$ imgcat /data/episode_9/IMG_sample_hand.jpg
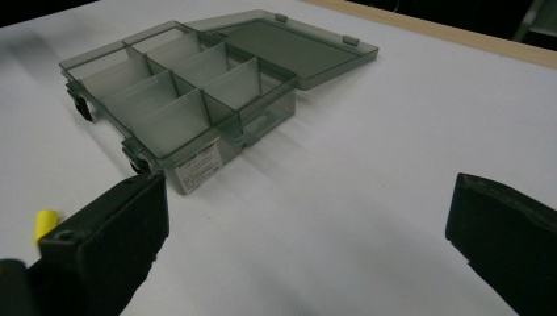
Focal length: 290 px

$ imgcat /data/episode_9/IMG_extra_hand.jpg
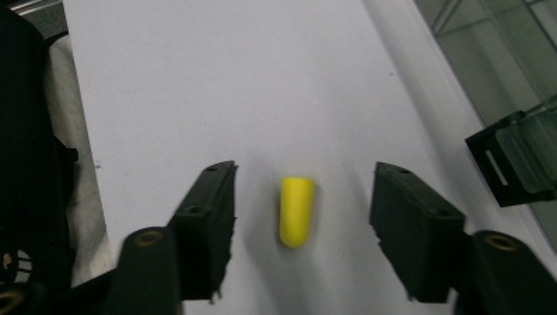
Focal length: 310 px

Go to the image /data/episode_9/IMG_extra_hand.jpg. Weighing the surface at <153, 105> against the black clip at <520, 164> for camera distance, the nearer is the black clip at <520, 164>.
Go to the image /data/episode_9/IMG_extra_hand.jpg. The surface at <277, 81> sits 13.1 centimetres from the camera.
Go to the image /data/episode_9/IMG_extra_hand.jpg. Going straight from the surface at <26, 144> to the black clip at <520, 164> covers 23.1 centimetres.
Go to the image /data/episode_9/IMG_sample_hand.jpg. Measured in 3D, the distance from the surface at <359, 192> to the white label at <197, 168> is 11.6 centimetres.
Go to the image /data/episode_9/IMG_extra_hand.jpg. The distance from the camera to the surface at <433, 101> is 12.3 centimetres.
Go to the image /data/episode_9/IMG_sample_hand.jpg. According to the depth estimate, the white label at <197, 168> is 20.4 centimetres from the camera.
